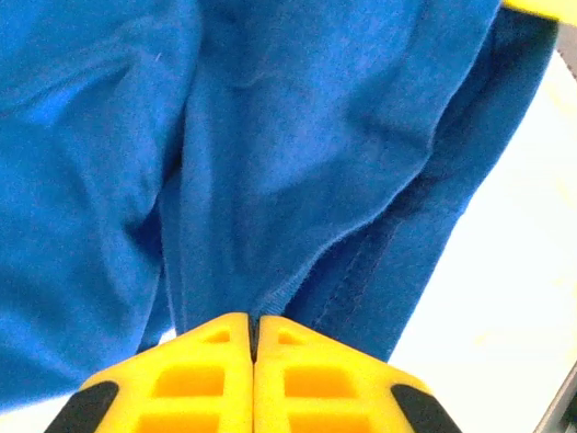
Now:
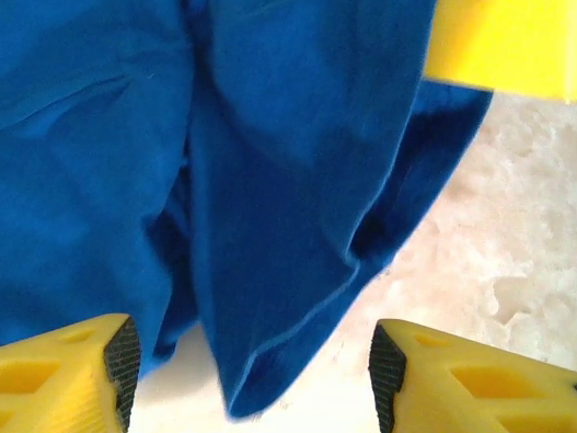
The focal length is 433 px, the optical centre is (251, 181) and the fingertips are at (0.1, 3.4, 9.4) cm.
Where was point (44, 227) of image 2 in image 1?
[40, 213]
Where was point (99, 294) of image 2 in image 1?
[91, 287]
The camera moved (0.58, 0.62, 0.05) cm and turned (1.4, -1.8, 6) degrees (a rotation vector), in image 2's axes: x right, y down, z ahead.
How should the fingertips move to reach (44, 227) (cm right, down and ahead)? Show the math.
Same point in image 1: (40, 213)
Lens distortion: small
With the camera's turn undone = (40, 213) rotated by (-1.4, 1.8, -6) degrees = (61, 244)
Shift in x = 61 − 44 = 17 px
Pixels from centre = 61 − 251 = -190 px
Depth = (focal length × move right − pixels from centre × move ahead) / shift = (433 × 0.58 − (-190) × 0.05) / 17 = (251.14 − (-9.5)) / 17 = 260.64 / 17 = 15.3 cm
Right of the camera = (x − centre x) × depth / focal length = (44 − 251) × 15.3 / 433 = -7.3 cm
Down from the camera = (y − centre y) × depth / focal length = (227 − 181) × 15.3 / 433 = 1.6 cm
Offset = (right, down, depth) − fingertips = (-7.3, 1.6, 15.3) − (0.1, 3.4, 9.4) = (-7.4, -1.8, 5.9) cm
Between the fingers? no
